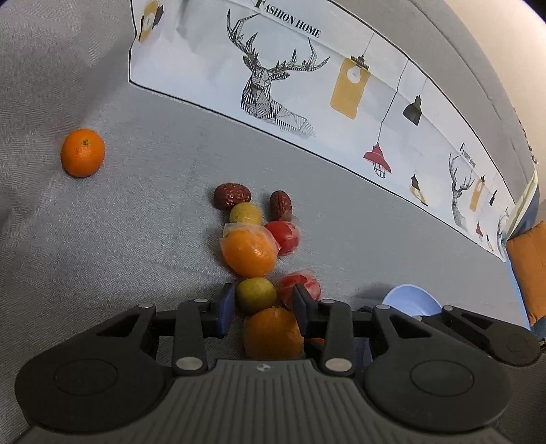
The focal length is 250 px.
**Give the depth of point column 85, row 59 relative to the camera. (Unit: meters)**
0.118 meters

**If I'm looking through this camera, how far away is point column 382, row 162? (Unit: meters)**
0.441 meters

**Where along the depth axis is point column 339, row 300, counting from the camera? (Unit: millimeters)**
218 millimeters

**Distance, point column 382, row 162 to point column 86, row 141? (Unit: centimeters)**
46.8 centimeters

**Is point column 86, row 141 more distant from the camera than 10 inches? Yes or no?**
no

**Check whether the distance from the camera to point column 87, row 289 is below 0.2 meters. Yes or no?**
yes

